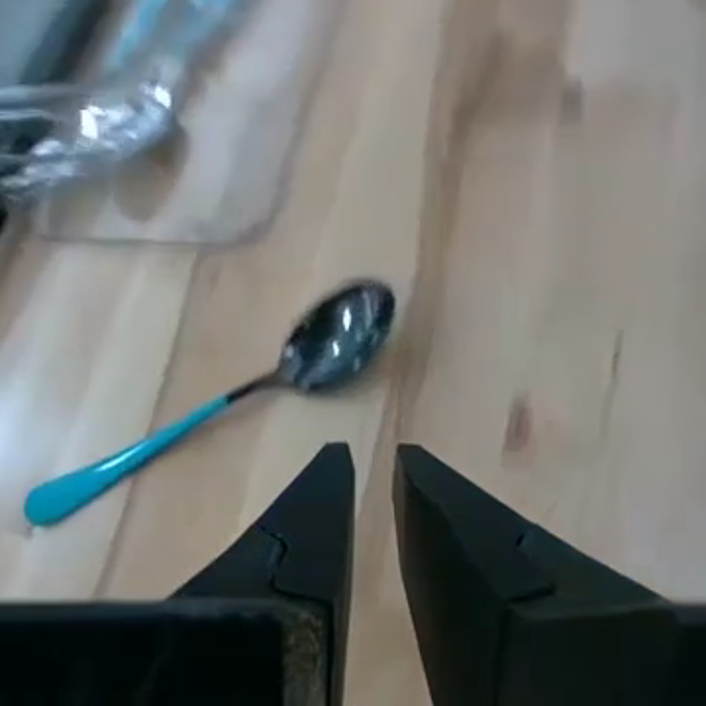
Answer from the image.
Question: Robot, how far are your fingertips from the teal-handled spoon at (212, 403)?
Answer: It's 148 millimetres.

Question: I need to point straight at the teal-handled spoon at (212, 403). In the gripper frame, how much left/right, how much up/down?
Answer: You'd move 51 millimetres left and 46 millimetres down.

